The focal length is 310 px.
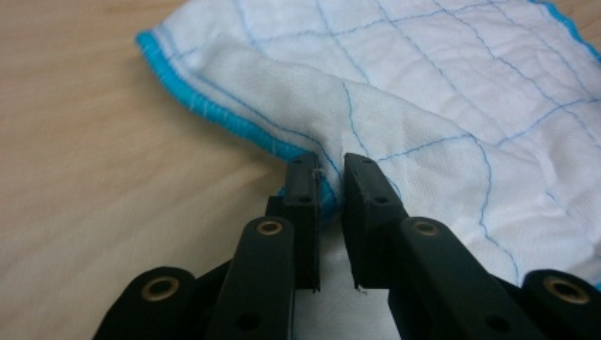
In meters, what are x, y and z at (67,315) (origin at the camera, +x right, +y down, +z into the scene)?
(-0.065, 0.041, 0.085)

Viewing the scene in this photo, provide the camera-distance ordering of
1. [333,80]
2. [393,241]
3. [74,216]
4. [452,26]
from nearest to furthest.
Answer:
[393,241], [74,216], [333,80], [452,26]

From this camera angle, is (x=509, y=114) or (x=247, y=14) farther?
(x=509, y=114)

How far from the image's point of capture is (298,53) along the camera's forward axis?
148 mm

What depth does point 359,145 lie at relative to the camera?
113 millimetres

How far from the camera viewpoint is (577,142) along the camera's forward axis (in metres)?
0.161

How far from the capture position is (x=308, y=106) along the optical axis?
112 millimetres

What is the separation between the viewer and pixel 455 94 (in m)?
0.162

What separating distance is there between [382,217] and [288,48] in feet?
0.340

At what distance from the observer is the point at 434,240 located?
6.6 centimetres

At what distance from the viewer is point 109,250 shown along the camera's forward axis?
9.5 centimetres

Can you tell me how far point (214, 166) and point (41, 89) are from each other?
0.074 meters

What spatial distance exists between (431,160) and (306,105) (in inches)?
2.04

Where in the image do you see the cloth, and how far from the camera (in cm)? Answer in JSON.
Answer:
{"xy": [427, 92], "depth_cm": 15.7}

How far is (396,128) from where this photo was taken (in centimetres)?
12.2

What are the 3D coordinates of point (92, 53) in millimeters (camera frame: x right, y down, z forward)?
(-88, -50, 130)

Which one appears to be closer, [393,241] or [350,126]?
[393,241]

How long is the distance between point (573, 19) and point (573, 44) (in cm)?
3.6
